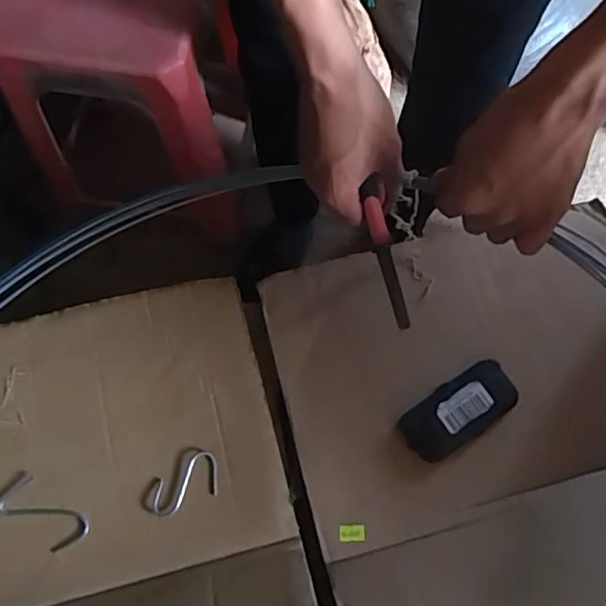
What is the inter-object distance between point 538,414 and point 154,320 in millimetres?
376

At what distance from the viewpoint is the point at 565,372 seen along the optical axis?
0.56 meters

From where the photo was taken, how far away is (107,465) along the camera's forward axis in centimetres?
51.6

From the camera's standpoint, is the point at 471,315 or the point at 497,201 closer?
the point at 497,201

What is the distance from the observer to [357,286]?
0.57 meters

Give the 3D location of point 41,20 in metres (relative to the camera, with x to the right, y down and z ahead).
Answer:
(-0.319, -0.345, 0.707)

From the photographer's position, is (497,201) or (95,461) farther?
(95,461)

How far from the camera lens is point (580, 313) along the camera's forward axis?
1.888 ft

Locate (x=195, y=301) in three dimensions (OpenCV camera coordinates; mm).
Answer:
(-106, -2, 572)

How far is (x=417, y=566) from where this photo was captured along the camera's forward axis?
0.48 meters

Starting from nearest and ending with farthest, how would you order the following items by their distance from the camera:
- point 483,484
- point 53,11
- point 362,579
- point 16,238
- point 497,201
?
1. point 497,201
2. point 362,579
3. point 483,484
4. point 53,11
5. point 16,238

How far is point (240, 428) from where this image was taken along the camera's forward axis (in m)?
0.53

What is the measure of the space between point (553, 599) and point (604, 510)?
0.10 metres

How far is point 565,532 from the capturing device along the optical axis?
48.4 centimetres

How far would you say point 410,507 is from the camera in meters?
0.51

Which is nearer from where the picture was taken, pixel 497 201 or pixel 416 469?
pixel 497 201

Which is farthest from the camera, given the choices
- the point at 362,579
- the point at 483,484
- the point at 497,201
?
the point at 483,484

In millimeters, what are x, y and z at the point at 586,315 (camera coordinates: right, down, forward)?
(281, 13, 574)

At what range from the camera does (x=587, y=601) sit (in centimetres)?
43.9

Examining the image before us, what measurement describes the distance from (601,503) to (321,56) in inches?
17.02

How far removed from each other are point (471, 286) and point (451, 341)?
0.06 m

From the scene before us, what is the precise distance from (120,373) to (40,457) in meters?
0.10

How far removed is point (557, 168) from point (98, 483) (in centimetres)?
44.7
